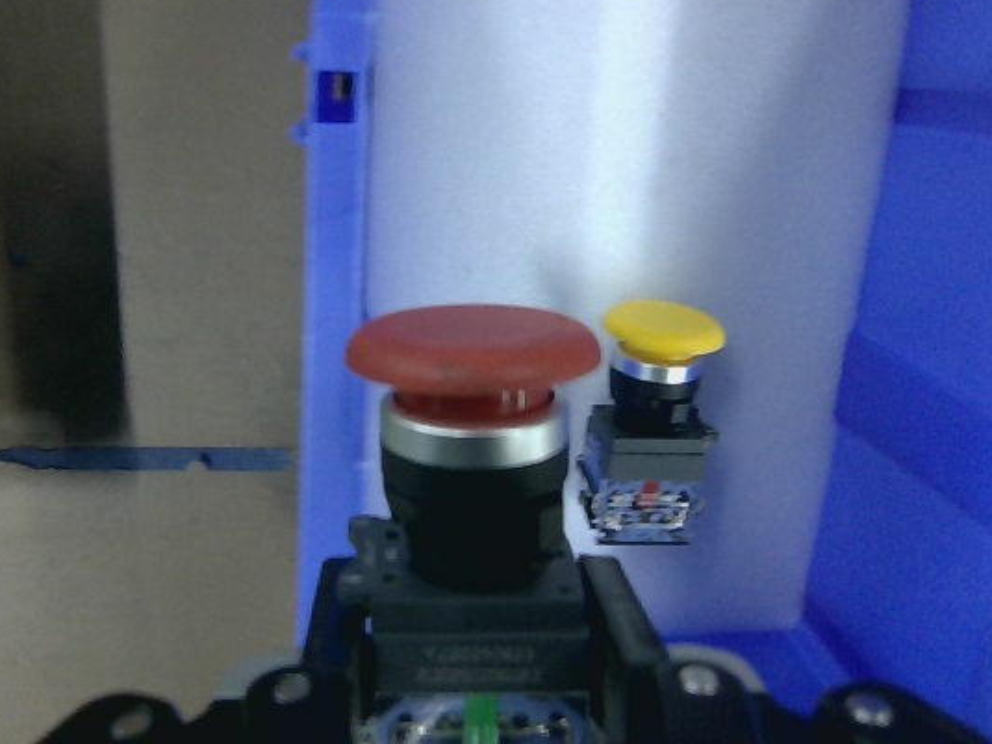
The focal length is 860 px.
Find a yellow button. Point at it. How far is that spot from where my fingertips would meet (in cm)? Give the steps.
Where the fingertips would meet: at (469, 609), depth ≈ 16.0 cm
Yellow button: at (668, 334), depth ≈ 27.3 cm
Forward = object depth - fingertip depth = 27.3 - 16.0 = 11.3 cm
Right of the fingertips ≈ 7.1 cm
Down from the fingertips ≈ -4.6 cm
Straight-line distance = √(forward² + right² + down²) = √(11.3² + 7.1² + (-4.6)²) = 14.1 cm
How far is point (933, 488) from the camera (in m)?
0.264
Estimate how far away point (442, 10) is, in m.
0.274
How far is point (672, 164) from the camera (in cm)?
29.0
